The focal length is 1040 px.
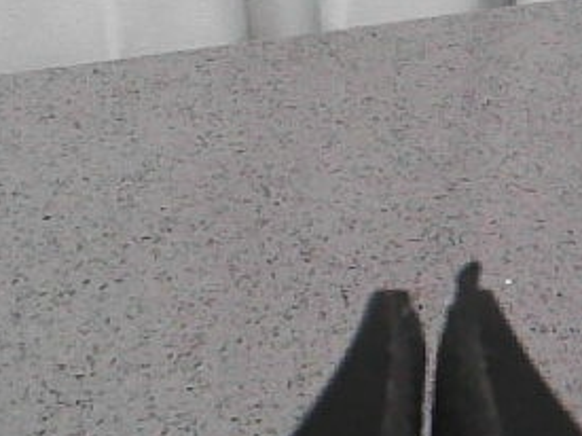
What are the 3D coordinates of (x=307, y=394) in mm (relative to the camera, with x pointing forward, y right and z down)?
(378, 7, 60)

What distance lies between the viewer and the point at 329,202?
0.451 m

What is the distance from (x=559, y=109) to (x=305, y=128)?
12.4 centimetres

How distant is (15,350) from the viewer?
0.399m

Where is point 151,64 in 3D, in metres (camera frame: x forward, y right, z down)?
(0.531, -0.070, -0.077)

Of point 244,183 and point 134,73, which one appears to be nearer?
point 244,183

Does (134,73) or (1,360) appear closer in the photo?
(1,360)

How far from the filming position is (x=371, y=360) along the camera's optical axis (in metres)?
0.096

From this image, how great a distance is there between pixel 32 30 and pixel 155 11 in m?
0.062

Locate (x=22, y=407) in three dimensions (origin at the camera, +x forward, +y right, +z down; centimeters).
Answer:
(38.0, -8.8, 6.1)

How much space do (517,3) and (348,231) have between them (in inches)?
8.55

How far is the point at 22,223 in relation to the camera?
0.448 metres

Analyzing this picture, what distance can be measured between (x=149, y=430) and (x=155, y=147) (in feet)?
0.499

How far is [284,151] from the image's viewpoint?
0.478 meters

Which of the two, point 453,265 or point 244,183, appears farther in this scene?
point 244,183

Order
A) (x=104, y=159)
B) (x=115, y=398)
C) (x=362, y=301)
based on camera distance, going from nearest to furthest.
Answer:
(x=115, y=398)
(x=362, y=301)
(x=104, y=159)

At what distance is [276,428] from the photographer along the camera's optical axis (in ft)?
1.207

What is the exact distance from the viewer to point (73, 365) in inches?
15.43

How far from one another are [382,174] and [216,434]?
0.145 meters

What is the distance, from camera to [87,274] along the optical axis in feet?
1.394

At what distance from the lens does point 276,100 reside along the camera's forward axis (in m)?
0.507

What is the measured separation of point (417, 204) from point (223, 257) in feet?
0.279

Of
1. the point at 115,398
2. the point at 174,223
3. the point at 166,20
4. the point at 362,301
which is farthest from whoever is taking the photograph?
the point at 166,20
